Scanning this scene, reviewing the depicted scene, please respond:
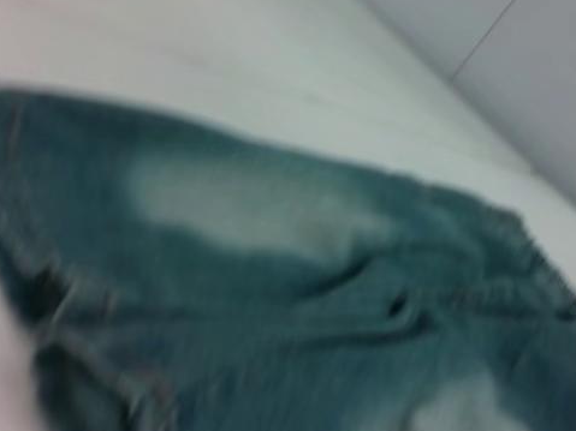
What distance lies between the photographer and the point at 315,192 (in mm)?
480

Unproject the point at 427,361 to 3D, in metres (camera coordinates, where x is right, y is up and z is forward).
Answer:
(0.075, -0.079, 0.395)

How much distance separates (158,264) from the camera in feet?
1.100

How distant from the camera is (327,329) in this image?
34.6 centimetres

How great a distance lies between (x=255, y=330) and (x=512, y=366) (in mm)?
238

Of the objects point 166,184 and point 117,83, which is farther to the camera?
point 117,83

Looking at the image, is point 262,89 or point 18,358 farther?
point 262,89

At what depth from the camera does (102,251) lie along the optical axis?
12.86 inches

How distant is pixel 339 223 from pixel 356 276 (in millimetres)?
54

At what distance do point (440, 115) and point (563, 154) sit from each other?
21.5 centimetres

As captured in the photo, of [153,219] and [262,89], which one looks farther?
[262,89]

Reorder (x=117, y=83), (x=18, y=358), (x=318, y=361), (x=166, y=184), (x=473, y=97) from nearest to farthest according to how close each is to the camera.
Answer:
(x=18, y=358), (x=318, y=361), (x=166, y=184), (x=117, y=83), (x=473, y=97)

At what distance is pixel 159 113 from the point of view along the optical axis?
435 mm

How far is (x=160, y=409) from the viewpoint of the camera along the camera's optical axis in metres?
0.253

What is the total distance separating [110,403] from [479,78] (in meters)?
1.035

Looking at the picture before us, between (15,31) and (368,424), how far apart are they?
1.050 feet

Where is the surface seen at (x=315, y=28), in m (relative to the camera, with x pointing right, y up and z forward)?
(0.037, 0.248, 0.965)

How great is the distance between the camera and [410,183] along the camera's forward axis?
1.984ft

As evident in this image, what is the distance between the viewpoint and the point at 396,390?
0.366 metres

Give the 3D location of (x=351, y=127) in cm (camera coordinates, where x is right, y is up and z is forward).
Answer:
(6.2, 8.5, 70.6)

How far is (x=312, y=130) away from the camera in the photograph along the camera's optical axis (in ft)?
2.086

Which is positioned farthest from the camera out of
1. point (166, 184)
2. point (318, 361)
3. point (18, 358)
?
point (166, 184)

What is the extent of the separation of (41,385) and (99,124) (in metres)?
0.192
